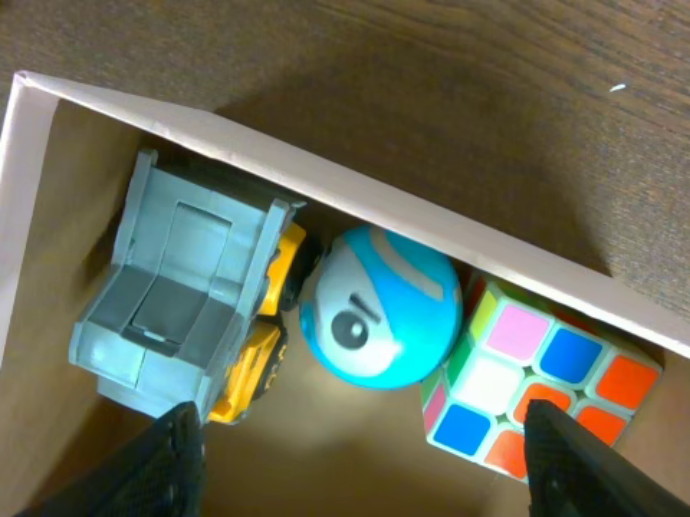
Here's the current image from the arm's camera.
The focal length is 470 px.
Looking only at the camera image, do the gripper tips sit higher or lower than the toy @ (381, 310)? In the camera image, the gripper tips appear lower than the toy @ (381, 310).
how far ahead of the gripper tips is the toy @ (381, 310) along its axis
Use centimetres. About 5.8 cm along the axis.
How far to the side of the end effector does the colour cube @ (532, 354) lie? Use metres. Approximately 0.057 m to the right.
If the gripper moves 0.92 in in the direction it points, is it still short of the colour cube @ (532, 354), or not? yes
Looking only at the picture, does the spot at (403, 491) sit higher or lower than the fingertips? In the picture, the spot at (403, 491) appears lower than the fingertips.
